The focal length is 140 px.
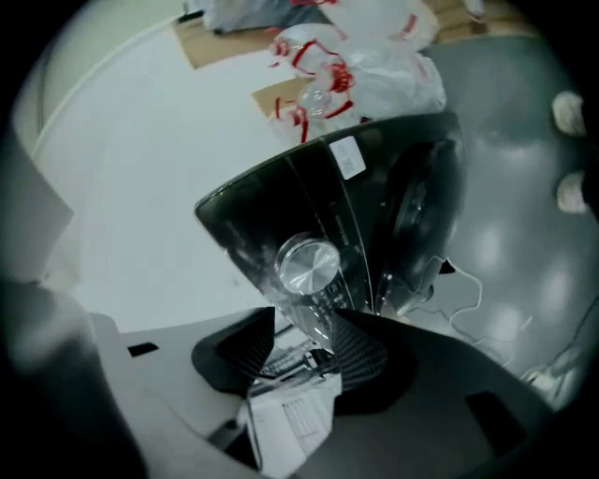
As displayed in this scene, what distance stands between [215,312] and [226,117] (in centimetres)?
131.1

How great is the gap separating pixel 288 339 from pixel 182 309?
1.71 m

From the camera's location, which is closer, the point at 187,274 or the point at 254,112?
the point at 254,112

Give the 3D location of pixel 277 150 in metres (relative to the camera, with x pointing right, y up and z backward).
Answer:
(-0.144, 0.526, -0.744)

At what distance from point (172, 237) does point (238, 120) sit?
0.75 metres

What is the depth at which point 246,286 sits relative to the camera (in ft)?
3.21

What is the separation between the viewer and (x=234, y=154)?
2.157 feet

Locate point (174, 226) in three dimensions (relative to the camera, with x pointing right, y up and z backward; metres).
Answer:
(-0.720, 0.072, -0.638)

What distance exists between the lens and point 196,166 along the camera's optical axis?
593mm

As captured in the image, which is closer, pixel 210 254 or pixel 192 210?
pixel 192 210

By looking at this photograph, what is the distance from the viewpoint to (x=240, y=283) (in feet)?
3.10

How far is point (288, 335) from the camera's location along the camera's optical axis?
1.92m

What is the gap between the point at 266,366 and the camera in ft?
6.65

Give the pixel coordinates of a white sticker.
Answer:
[348,156]

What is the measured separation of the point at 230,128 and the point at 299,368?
13.122 ft

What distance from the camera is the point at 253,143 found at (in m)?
0.67

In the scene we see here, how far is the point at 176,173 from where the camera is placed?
1.824 ft

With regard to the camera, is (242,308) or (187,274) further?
(242,308)
